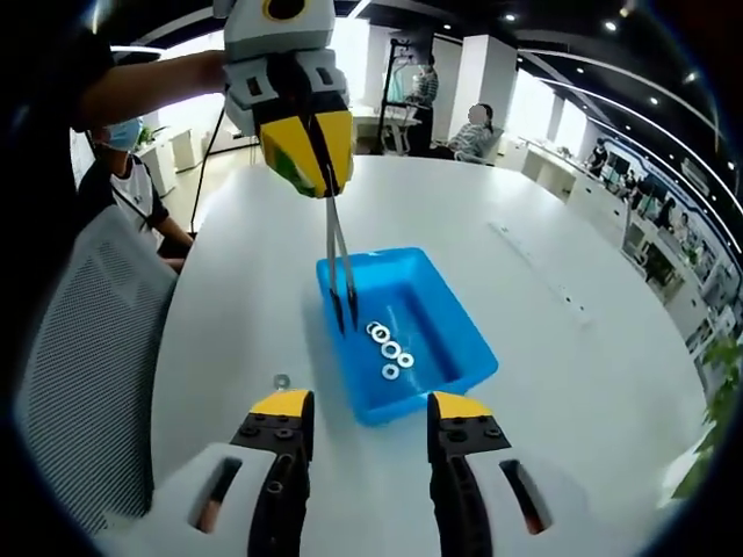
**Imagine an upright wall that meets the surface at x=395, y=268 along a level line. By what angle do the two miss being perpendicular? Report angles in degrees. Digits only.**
81

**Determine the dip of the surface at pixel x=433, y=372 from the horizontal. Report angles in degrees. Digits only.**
1

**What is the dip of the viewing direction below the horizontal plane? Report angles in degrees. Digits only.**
43

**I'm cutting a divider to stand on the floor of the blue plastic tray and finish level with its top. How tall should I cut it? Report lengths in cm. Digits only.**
5.1

